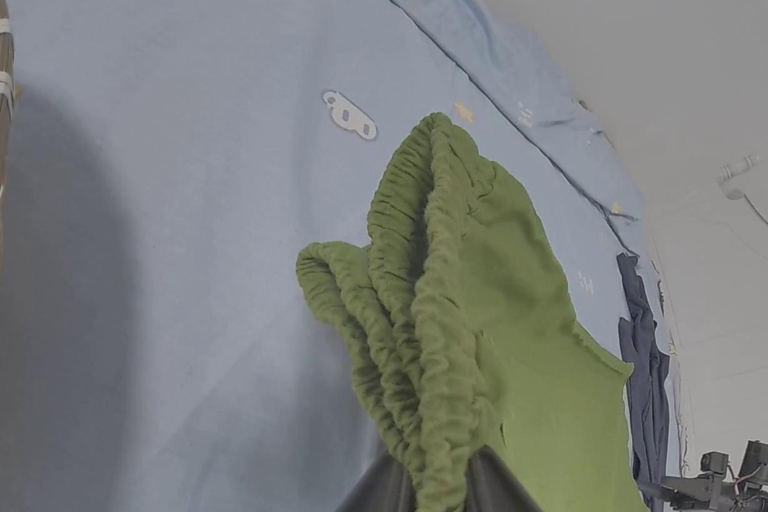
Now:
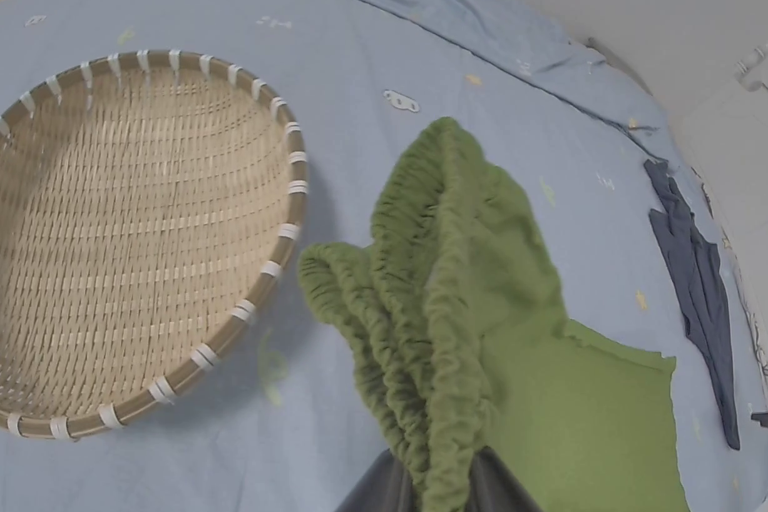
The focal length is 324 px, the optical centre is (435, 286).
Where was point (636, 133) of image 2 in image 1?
[616, 219]
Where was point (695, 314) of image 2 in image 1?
[644, 447]
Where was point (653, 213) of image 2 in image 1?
[622, 322]
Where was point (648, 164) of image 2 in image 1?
[621, 257]
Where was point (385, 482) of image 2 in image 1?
on the gripper
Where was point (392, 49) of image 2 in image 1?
[364, 35]
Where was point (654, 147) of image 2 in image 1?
[629, 239]
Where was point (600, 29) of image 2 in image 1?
[594, 95]
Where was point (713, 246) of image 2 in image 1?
[665, 358]
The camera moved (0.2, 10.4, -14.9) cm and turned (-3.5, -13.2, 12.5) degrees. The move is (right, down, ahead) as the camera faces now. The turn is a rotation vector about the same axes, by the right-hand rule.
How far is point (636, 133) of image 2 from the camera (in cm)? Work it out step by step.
In image 1: (616, 219)
Lens distortion: too large to triangulate
Estimated depth ~ 75.5 cm
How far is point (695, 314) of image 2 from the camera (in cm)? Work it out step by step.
In image 1: (644, 447)
Lens distortion: too large to triangulate
Estimated depth ~ 53.2 cm
